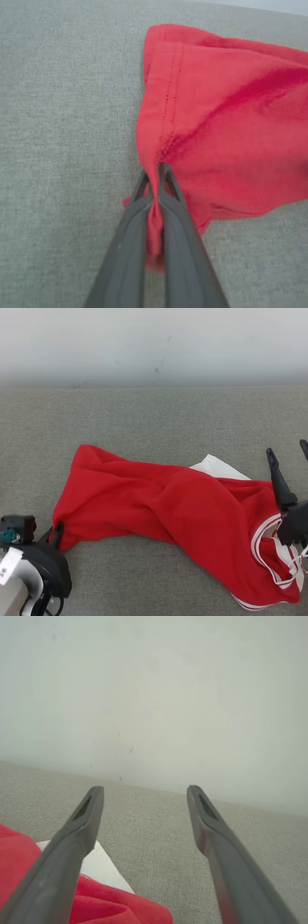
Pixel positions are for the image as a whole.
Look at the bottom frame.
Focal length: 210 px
1. How far off is the spot at x=209, y=715 from whoever took this picture, in millimeters? Digits only.
452
2. Depth reading at the spot at x=154, y=891, in millimeters? Digits only.
205
3. How much more distant from the viewpoint is the spot at x=264, y=754 than the spot at x=222, y=635, in millimeters? Digits only.
83
